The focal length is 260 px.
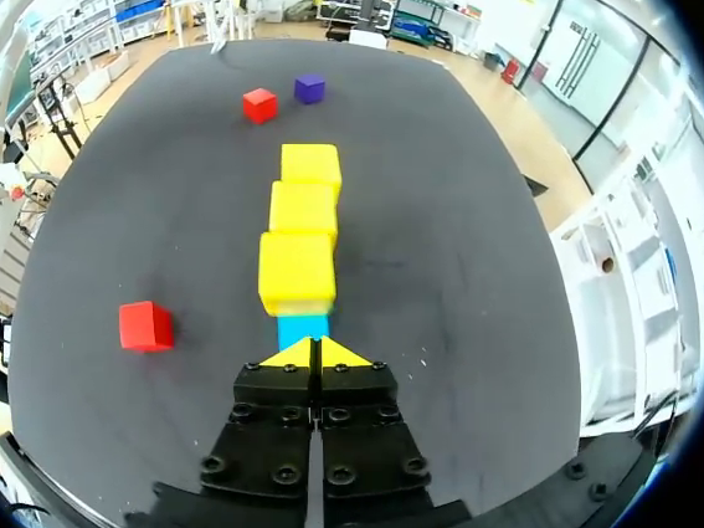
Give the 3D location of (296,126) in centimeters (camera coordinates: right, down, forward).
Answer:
(-6.2, -15.7, 26.6)

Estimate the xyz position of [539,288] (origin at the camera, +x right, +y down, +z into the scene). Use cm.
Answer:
(20.6, 3.1, 23.3)

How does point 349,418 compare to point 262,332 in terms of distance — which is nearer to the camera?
point 349,418

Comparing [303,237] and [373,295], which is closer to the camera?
[303,237]

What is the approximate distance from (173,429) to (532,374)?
30.4 centimetres

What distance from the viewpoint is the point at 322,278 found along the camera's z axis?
11.0 centimetres

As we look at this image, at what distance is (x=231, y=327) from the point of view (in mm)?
169

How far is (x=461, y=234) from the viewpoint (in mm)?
241

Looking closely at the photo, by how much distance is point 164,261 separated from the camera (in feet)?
0.577

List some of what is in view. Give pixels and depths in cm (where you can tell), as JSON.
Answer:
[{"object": "yellow cubes", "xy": [303, 210], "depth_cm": 11.9}, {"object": "blue cube", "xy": [303, 329]}]

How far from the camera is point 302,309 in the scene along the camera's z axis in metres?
0.121

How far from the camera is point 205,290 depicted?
17.5cm

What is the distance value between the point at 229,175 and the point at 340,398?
8.88 inches

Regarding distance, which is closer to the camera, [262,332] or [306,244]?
[306,244]

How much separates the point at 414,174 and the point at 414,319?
0.504 ft

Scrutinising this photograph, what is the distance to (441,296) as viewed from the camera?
0.210 meters

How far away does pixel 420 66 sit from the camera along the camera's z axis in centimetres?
42.9

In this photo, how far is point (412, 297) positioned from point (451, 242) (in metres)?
0.070
